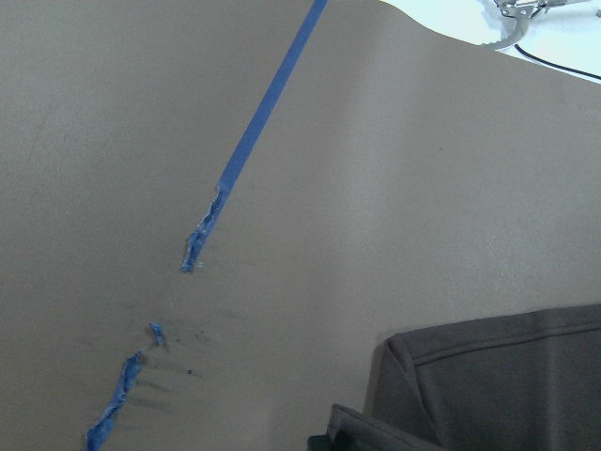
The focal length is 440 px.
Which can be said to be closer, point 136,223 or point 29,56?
point 136,223

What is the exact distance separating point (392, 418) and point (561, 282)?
133 mm

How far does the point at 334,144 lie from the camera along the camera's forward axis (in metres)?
0.290

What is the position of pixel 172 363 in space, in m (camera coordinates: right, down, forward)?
(-0.063, 0.067, 0.215)

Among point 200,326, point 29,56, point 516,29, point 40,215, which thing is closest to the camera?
point 200,326

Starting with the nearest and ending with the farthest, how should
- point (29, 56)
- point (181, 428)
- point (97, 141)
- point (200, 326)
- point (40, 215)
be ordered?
1. point (181, 428)
2. point (200, 326)
3. point (40, 215)
4. point (97, 141)
5. point (29, 56)

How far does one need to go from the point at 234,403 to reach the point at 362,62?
25.3 centimetres

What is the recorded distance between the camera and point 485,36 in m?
0.517

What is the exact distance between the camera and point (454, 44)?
34.9 cm

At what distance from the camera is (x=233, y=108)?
0.295 metres

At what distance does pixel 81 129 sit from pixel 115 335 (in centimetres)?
13.8

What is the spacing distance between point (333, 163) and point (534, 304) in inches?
5.71

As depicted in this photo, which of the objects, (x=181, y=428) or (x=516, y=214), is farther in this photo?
(x=516, y=214)

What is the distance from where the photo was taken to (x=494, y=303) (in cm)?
24.7

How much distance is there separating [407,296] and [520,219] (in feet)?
0.317

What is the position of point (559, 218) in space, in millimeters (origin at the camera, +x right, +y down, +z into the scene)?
(165, -6, 279)

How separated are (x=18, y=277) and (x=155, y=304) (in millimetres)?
73

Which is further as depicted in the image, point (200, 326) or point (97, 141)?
point (97, 141)

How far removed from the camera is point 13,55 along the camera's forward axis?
30.0 cm

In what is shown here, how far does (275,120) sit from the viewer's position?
29.4 centimetres

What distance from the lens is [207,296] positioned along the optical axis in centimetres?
23.3

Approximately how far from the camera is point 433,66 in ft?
1.099

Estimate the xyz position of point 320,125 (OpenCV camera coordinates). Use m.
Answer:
(0.013, -0.070, 0.296)
